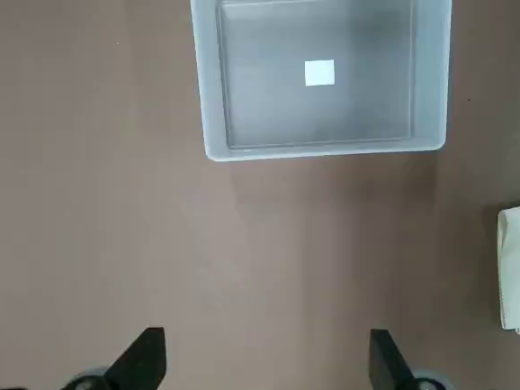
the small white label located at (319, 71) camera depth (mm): 539
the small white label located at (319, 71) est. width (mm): 46
